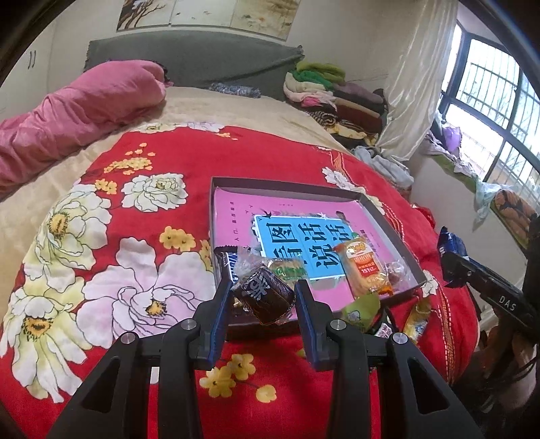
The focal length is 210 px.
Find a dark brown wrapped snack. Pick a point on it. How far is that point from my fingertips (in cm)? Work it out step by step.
Where the fingertips would meet: at (265, 285), depth ≈ 13.1 cm
Dark brown wrapped snack: at (265, 295), depth ≈ 10.6 cm
Ahead = object depth - fingertip depth = 10.6 - 13.1 = -2.5 cm
Right of the fingertips ≈ 0.0 cm
Down from the fingertips ≈ -0.1 cm
Straight-line distance = √(ahead² + right² + down²) = √((-2.5)² + 0.0² + (-0.1)²) = 2.5 cm
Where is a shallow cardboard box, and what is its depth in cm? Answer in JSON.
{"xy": [378, 223], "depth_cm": 35.6}
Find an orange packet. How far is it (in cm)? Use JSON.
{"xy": [365, 270], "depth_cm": 23.0}
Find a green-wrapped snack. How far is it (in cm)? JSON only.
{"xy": [289, 268], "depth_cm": 20.8}
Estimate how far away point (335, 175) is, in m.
0.51
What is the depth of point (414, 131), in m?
1.23
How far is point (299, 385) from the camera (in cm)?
14.7
